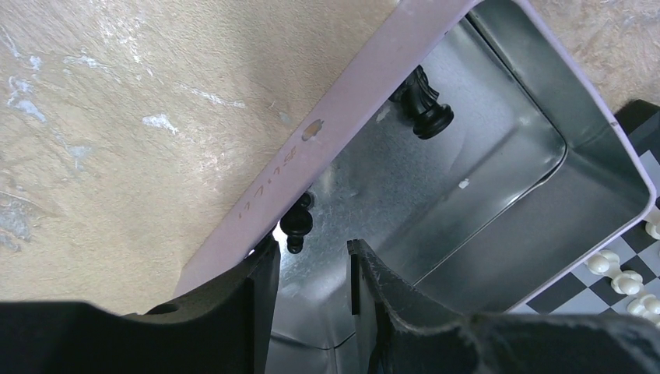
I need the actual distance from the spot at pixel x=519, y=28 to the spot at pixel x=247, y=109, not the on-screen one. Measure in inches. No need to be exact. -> 4
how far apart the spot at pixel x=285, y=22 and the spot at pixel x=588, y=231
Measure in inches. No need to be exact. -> 6
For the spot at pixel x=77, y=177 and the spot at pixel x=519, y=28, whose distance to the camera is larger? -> spot at pixel x=77, y=177
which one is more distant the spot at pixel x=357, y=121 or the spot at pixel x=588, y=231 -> spot at pixel x=588, y=231
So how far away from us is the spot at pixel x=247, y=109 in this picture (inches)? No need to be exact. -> 6
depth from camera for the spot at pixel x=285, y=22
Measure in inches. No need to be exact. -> 5
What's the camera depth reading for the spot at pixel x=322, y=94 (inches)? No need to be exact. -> 6
